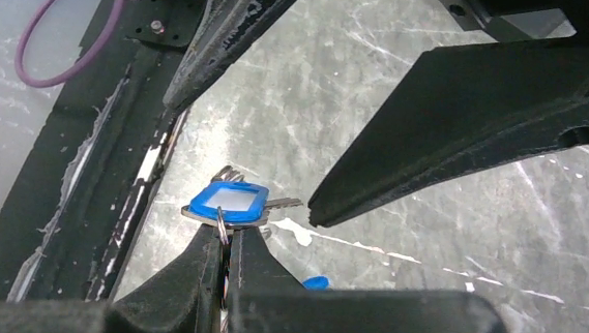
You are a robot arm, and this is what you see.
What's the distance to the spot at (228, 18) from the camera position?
Somewhere near 0.111 m.

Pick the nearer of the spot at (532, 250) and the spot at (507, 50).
The spot at (507, 50) is closest.

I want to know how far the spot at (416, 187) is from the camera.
Somewhere near 0.139 m.

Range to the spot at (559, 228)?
Looks like 0.355 m.

